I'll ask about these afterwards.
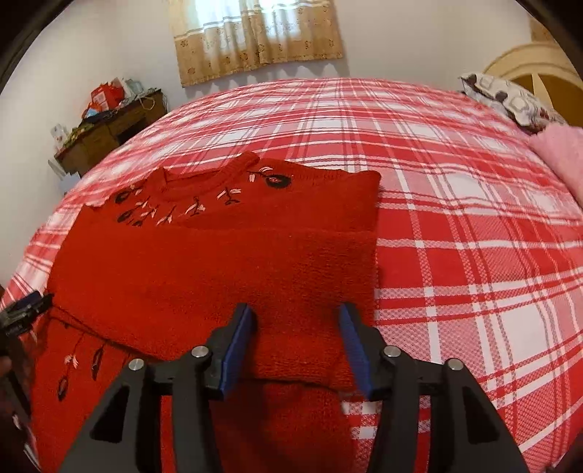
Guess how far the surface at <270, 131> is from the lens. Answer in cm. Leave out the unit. 32.5
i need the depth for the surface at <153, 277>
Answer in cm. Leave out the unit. 14.1
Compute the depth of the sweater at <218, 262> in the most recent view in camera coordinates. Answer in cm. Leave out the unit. 13.6
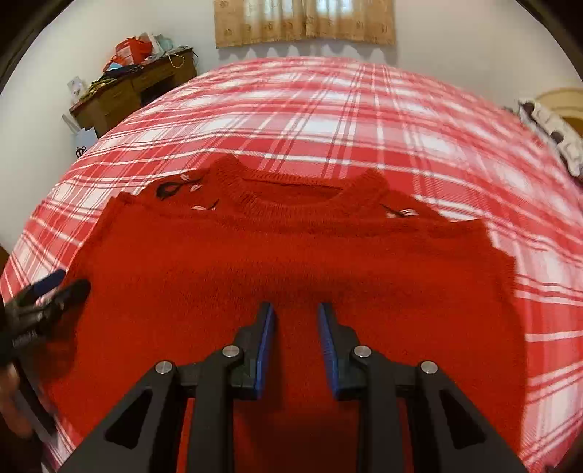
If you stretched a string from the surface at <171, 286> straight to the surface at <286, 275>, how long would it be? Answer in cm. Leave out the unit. 7.7
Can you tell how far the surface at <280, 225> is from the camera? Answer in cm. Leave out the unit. 16.1
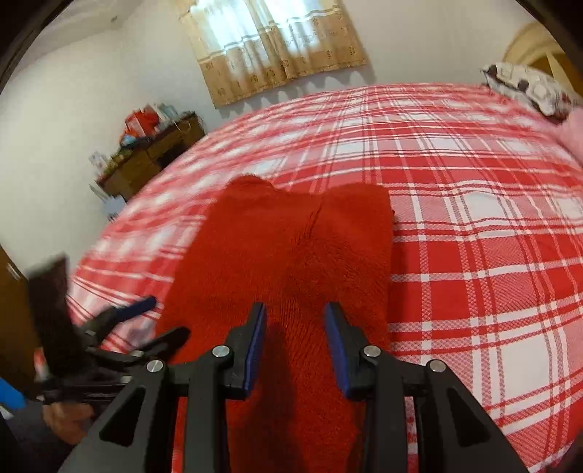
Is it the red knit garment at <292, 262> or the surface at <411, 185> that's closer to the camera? red knit garment at <292, 262>
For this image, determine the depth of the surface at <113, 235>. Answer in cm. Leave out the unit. 48.2
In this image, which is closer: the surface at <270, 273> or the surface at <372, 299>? surface at <372, 299>
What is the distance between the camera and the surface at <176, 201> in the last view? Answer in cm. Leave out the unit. 43.8
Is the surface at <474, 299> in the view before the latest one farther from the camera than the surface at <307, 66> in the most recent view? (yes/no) No.
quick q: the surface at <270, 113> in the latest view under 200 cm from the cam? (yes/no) Yes.
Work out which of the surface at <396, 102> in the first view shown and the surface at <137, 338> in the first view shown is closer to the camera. surface at <137, 338> in the first view shown
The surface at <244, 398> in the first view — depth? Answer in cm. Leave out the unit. 8.8
